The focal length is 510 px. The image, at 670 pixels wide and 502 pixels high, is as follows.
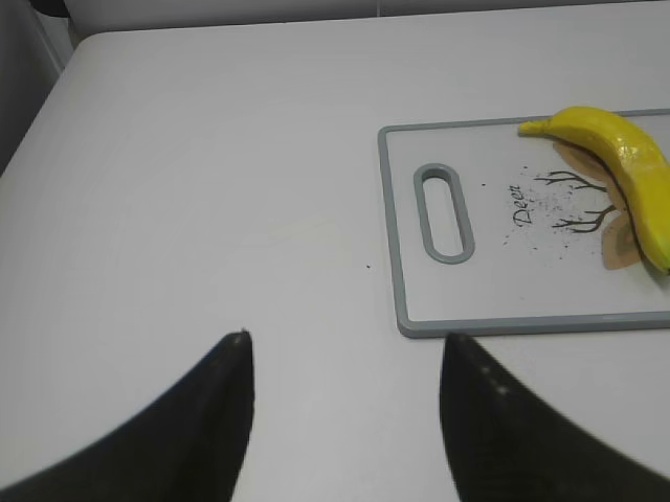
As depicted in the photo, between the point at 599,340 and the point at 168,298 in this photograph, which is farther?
the point at 168,298

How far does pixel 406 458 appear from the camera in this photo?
1.042ft

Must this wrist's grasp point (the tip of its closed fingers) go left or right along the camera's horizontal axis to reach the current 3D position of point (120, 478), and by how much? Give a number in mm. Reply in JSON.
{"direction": "left", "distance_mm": 29}

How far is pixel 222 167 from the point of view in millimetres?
492

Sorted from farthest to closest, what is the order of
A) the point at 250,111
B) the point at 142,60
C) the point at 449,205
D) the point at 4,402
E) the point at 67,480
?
1. the point at 142,60
2. the point at 250,111
3. the point at 449,205
4. the point at 4,402
5. the point at 67,480

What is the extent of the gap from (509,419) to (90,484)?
6.0 cm

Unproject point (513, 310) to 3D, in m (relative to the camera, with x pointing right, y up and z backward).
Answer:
(0.126, -0.054, -0.370)

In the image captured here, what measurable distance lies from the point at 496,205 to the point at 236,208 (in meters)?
0.225

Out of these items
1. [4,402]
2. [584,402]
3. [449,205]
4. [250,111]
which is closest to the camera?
[584,402]

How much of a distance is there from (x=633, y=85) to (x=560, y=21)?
0.137 meters

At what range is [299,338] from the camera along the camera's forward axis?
1.224 feet

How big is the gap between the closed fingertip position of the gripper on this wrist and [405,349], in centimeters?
25.2

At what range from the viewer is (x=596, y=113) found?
0.454 metres

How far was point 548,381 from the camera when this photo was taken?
0.344 metres

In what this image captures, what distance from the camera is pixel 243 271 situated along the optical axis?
0.414 metres

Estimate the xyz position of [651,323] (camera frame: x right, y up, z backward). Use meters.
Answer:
(0.219, -0.062, -0.362)

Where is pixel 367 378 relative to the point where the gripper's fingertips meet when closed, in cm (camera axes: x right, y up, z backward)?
(1.8, -6.5, -23.1)

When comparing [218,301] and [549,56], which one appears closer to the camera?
[218,301]

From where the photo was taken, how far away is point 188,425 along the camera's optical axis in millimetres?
79

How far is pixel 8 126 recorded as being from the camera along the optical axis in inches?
23.33

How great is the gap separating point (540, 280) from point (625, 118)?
0.217 metres

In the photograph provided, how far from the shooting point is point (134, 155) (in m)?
0.511

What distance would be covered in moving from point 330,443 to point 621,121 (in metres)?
0.356

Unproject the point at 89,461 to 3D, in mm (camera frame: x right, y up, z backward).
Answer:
(-33, -30, -69)

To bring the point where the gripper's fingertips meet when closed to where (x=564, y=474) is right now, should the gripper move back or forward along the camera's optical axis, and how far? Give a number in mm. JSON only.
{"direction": "back", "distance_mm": 53}

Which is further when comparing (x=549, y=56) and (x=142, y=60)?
(x=142, y=60)

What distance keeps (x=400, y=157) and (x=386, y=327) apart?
176mm
